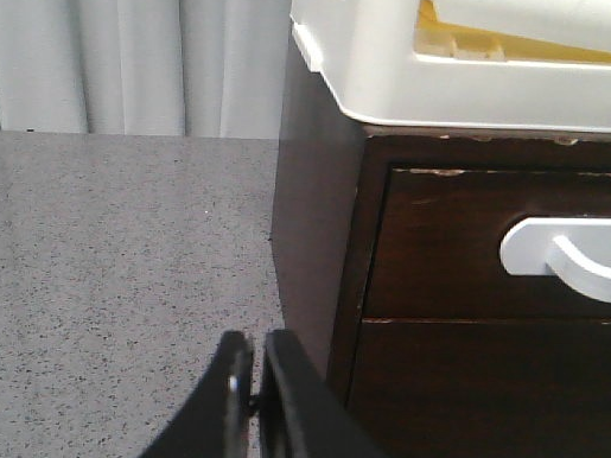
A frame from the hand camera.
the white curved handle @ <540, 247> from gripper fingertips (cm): 19.6
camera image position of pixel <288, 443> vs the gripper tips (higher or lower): lower
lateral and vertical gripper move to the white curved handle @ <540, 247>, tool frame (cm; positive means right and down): (12.8, 3.8)
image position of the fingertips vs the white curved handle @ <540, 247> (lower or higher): lower
